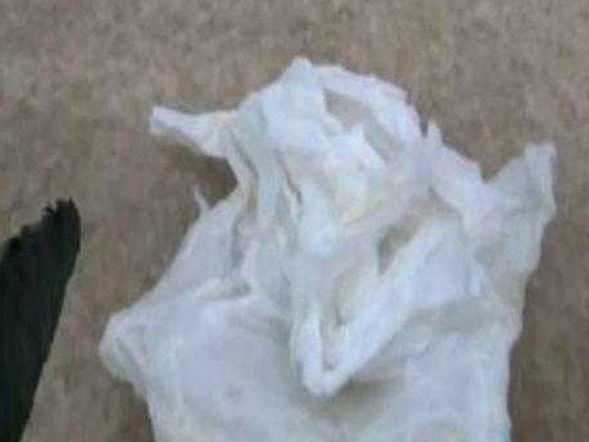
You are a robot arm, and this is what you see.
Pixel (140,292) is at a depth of 7 inches.
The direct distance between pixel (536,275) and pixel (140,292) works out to 4 inches.
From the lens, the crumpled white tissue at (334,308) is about 5 inches away.
